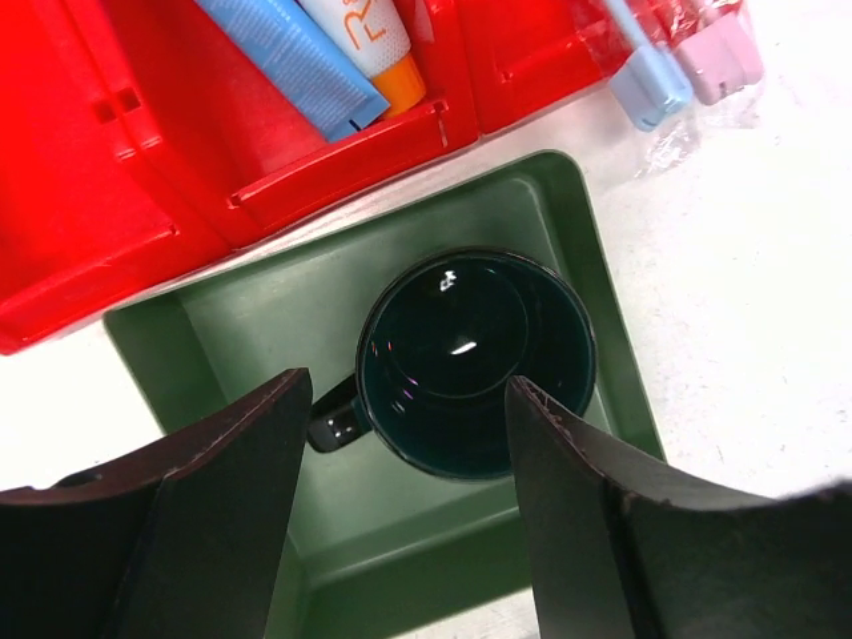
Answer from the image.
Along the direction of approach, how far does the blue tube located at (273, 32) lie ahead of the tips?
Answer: approximately 13.9 centimeters
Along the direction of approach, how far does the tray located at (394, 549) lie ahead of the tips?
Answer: approximately 0.7 centimeters
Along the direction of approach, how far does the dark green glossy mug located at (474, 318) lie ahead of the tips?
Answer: approximately 8.6 centimeters
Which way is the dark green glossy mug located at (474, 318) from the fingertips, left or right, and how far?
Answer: right by 2.9 centimeters
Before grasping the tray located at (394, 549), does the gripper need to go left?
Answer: yes
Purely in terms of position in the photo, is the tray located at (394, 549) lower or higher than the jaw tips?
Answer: lower
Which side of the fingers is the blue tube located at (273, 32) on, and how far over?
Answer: left by 5.7 centimeters
